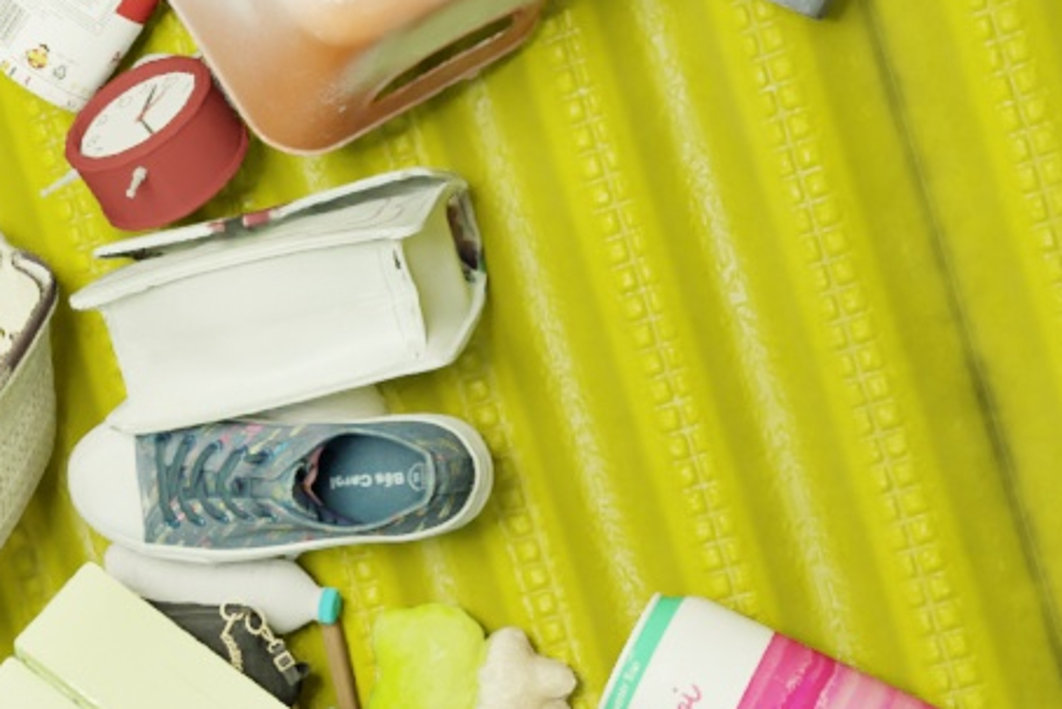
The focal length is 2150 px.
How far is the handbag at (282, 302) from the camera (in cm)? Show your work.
Opposite edges: (72, 305), (473, 205)
Actual span ≈ 21.9 cm
Span in pixels = √((473 - 72)² + (305 - 205)²) = 413 px
Distance = focal length · actual span / span in pixels = 2150 · 21.9 / 413 = 114.0 cm
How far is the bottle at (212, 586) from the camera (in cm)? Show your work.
Opposite edges: (104, 555), (338, 610)
Actual span ≈ 13.8 cm
Span in pixels = √((338 - 104)² + (610 - 555)²) = 240 px
Distance = focal length · actual span / span in pixels = 2150 · 13.8 / 240 = 123.6 cm
